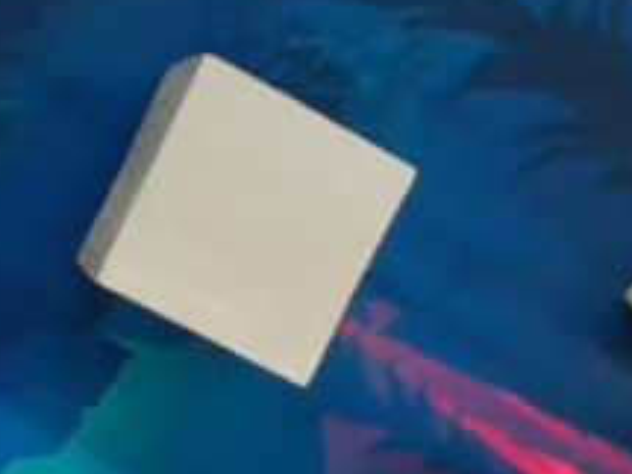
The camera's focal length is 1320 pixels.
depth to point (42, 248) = 36.6 centimeters.
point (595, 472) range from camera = 41.0 centimeters.
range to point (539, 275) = 40.2 centimeters.
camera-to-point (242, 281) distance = 31.9 centimeters.
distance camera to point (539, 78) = 39.8 centimeters.
